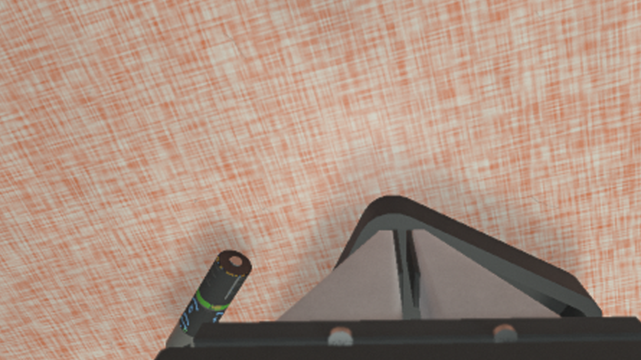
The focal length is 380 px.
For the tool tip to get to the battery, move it 89 millimeters to the left, 52 millimeters down and 40 millimeters forward.
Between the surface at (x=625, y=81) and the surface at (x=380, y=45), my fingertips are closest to the surface at (x=380, y=45).
